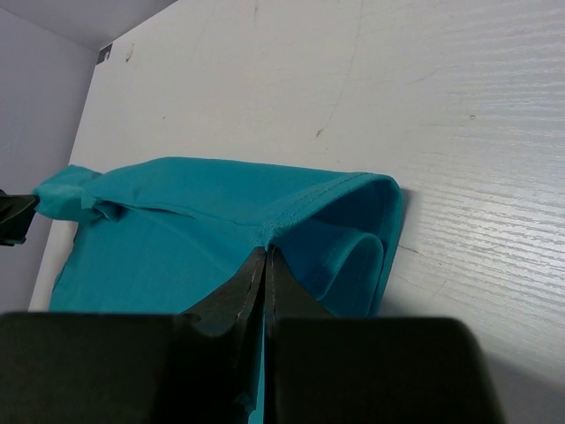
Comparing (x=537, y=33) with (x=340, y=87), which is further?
(x=340, y=87)

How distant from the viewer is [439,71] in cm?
17.0

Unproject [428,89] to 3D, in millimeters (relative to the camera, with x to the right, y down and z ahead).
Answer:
(73, -64, 173)

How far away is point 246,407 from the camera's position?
0.243 feet

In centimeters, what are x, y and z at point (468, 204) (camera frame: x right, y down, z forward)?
(8.0, -0.6, 14.7)

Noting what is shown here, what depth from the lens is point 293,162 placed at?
23.4 cm

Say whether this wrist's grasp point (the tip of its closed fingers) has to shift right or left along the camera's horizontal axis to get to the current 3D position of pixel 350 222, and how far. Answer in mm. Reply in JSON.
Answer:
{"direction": "right", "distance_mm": 40}

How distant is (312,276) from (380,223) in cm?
4.3

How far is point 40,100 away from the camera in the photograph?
2.503 ft

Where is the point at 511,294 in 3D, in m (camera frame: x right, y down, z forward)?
(0.087, 0.029, 0.130)

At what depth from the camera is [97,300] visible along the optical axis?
0.43 meters

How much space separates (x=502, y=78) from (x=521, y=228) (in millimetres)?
67

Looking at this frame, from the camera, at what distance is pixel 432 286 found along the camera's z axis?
0.15 m

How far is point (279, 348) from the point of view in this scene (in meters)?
0.03

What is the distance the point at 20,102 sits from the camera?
2.438 ft

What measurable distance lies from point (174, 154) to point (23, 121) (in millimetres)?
605

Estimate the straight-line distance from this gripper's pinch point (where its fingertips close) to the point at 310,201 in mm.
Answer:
30

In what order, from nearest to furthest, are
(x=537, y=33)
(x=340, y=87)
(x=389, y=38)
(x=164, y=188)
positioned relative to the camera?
1. (x=537, y=33)
2. (x=389, y=38)
3. (x=340, y=87)
4. (x=164, y=188)

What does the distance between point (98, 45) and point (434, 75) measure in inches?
32.62

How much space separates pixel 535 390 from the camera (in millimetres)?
119

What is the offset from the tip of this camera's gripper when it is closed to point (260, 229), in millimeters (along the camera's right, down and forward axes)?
(-3, -11, 3)

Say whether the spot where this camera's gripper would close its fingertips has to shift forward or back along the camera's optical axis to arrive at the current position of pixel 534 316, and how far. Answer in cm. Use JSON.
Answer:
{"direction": "back", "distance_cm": 2.6}

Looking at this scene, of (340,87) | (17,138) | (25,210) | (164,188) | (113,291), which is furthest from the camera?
(17,138)

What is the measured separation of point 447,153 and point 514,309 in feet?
0.24

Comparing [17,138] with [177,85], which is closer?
[177,85]

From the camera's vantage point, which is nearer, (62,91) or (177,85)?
(177,85)

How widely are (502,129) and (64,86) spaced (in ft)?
2.99
